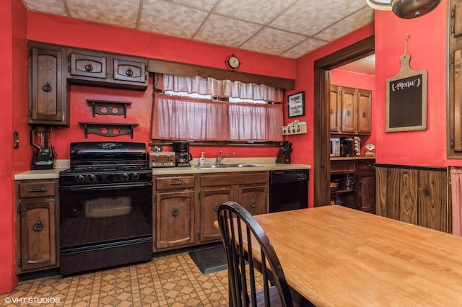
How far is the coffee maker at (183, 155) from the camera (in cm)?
314.5
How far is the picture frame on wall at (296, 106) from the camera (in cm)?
370.5
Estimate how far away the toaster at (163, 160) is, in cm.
291.6
